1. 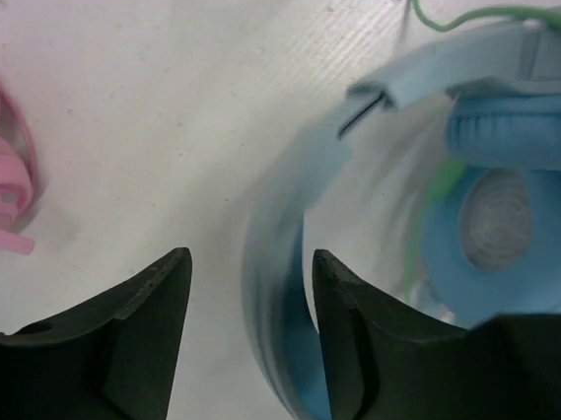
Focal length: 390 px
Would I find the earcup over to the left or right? right
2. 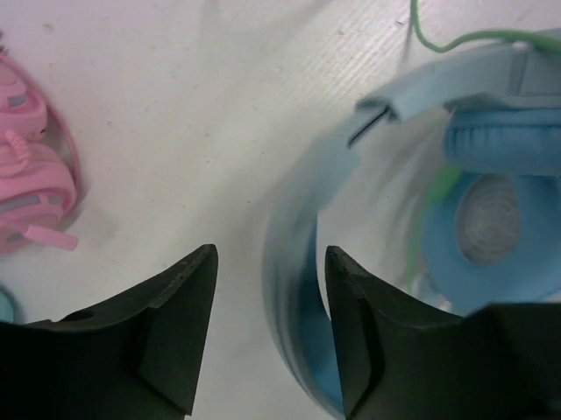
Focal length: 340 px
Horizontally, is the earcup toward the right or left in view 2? right
